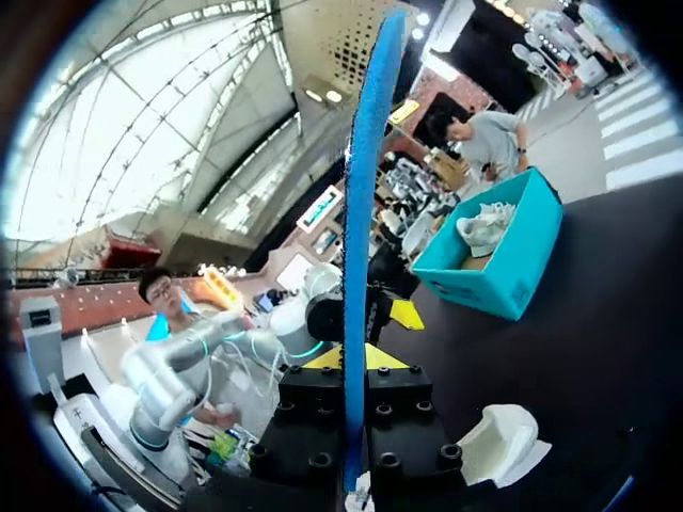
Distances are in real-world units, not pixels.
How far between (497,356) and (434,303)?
371 mm

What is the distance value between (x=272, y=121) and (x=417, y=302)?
6.367 meters

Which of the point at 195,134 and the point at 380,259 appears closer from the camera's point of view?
the point at 380,259

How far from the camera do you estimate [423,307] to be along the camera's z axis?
2.455ft

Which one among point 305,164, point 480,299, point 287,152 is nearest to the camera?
point 480,299

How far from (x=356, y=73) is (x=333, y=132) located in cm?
211.8

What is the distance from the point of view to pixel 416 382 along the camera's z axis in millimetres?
72

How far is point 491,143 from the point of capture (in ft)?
3.916

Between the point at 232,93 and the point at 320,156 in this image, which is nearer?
the point at 232,93

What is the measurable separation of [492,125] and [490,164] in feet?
1.000

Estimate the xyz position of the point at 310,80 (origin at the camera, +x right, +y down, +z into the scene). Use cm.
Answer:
(-133.4, -523.1, 478.8)

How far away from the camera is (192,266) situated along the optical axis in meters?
5.333

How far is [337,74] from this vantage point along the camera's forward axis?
4.809m

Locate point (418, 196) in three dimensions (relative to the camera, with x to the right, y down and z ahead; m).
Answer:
(1.412, -1.488, 4.804)

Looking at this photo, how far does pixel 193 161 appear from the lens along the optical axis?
12.785 feet

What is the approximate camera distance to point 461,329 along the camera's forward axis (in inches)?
18.96

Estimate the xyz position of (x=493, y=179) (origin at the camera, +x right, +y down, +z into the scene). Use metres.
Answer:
(0.998, -0.603, 1.338)

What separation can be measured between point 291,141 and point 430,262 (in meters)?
6.707

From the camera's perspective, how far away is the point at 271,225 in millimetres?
7290

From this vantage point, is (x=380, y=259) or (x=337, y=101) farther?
(x=337, y=101)

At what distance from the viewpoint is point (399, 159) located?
13.275 ft

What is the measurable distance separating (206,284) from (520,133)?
6.018 m

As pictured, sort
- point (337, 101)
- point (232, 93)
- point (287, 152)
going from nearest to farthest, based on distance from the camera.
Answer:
point (232, 93), point (337, 101), point (287, 152)
